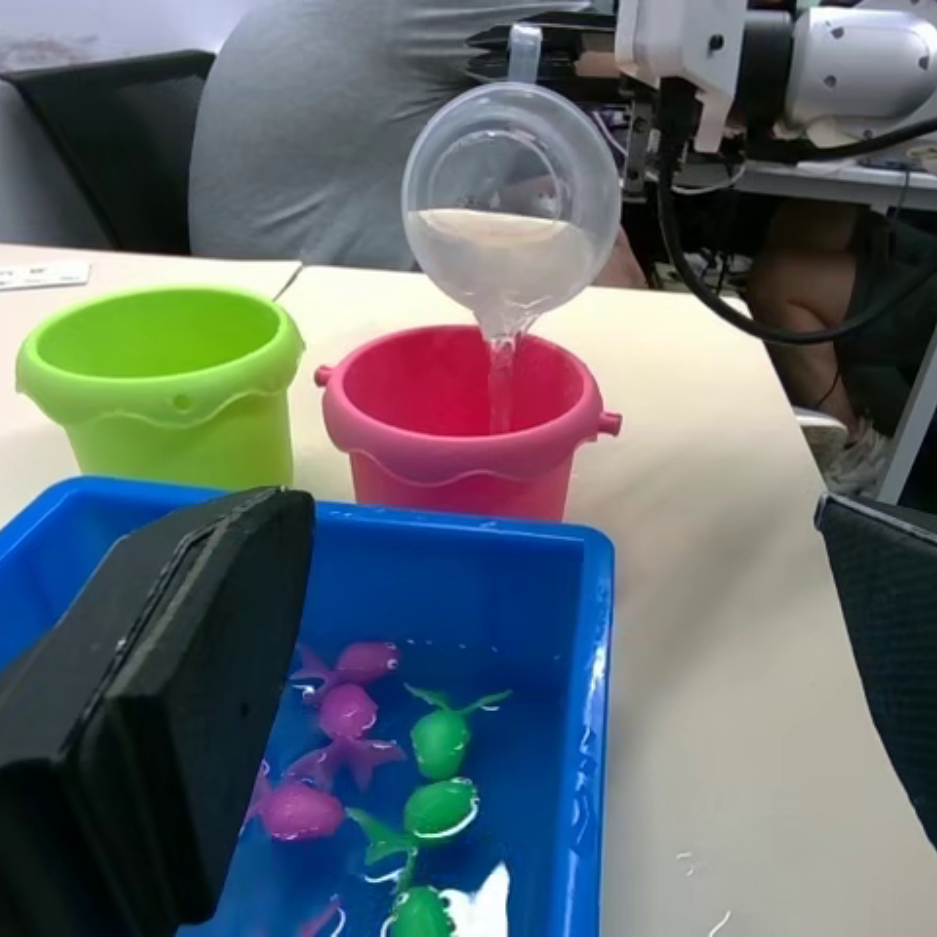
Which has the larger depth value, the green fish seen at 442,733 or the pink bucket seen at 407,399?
The pink bucket
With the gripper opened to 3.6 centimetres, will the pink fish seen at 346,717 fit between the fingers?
Yep
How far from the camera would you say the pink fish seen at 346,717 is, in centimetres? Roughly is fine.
Roughly 25 centimetres
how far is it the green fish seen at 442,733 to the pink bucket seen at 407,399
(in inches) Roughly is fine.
Roughly 7 inches
